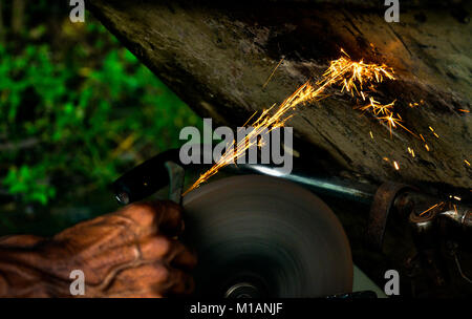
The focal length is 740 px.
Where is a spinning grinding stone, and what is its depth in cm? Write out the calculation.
Pixel: (264, 240)
Endpoints: (185, 217), (350, 263)
Span in the image = sqrt((350 - 185)^2 + (263 - 217)^2) = 171 px
Real span ≈ 19.0 cm
Depth = focal length * real span / span in the image = 740 * 19.0 / 171 = 82.2 cm
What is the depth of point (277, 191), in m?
0.825
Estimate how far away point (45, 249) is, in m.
0.701
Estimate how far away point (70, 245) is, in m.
0.700
